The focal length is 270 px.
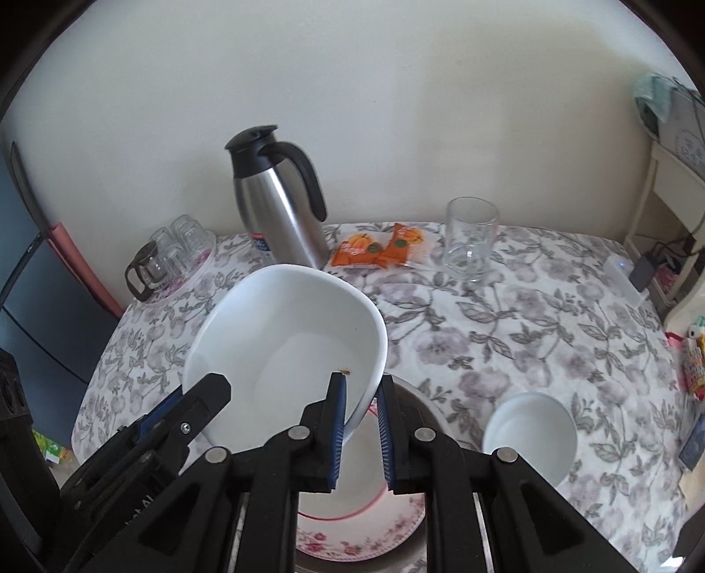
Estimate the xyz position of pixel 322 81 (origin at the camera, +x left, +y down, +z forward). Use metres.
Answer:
(0.063, -0.411, 0.352)

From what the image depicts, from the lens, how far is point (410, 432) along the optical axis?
84 millimetres

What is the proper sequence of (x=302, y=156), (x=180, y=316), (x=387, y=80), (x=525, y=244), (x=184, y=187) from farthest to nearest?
(x=184, y=187), (x=180, y=316), (x=525, y=244), (x=387, y=80), (x=302, y=156)

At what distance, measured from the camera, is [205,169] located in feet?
1.695

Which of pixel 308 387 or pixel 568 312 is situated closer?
pixel 308 387

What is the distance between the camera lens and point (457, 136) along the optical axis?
0.400 metres

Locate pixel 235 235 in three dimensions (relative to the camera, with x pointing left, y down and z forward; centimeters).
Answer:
(32.2, -19.8, 64.5)

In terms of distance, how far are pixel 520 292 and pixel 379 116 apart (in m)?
0.392

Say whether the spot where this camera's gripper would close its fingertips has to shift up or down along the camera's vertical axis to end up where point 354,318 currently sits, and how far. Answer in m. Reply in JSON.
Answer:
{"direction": "up", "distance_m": 0.032}

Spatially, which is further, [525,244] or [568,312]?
[525,244]

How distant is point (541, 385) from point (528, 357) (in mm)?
44

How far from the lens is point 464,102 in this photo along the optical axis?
344mm

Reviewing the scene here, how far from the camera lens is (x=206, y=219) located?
2.088 feet

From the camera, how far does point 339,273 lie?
0.476m

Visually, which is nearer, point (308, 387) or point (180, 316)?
point (308, 387)

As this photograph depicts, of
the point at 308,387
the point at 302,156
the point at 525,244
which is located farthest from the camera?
the point at 525,244

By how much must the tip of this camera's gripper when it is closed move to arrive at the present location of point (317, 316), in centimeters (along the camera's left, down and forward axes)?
(2.7, -3.3, 4.2)

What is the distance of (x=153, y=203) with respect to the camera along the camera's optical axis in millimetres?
598

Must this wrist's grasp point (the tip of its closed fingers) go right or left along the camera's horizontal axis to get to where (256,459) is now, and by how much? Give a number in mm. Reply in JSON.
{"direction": "left", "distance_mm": 32}

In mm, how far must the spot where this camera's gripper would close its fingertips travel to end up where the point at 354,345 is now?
33

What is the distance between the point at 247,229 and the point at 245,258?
6.62 inches

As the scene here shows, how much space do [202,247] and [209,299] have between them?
17.7 cm

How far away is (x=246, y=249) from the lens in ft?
1.935

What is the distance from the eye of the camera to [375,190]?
52.5cm

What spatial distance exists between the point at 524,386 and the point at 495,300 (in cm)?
14.2

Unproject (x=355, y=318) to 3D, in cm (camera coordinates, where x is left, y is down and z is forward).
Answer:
(0.1, 0.4, 14.5)

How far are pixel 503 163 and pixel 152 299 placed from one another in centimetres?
84.5
